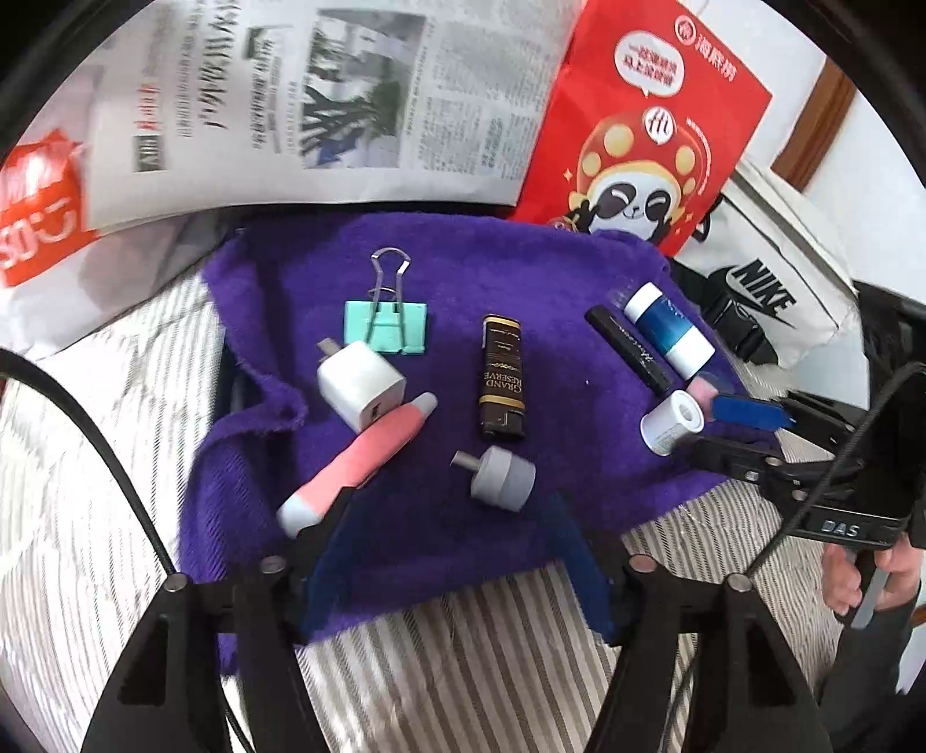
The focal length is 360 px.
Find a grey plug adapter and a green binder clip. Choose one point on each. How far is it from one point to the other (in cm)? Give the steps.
Grey plug adapter: at (503, 482), depth ≈ 13.8 cm
Green binder clip: at (390, 325), depth ≈ 17.7 cm
Difference across the image ≈ 8.8 cm
Depth difference = 17.7 - 13.8 = 3.9 cm
Total distance = sqrt(difference across the image^2 + depth difference^2) = sqrt(8.8^2 + 3.9^2) = 9.6 cm
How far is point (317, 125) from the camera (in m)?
0.14
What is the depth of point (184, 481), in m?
0.13
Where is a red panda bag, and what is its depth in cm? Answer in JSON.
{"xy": [625, 163], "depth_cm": 21.3}
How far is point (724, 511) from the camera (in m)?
0.19
